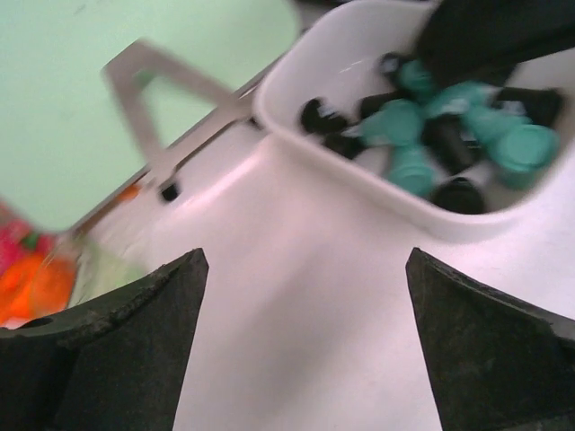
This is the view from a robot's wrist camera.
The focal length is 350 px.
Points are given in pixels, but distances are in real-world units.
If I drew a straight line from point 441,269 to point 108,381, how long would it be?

Roughly 9.7cm

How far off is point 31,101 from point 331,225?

Roughly 29.1cm

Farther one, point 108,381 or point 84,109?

Point 84,109

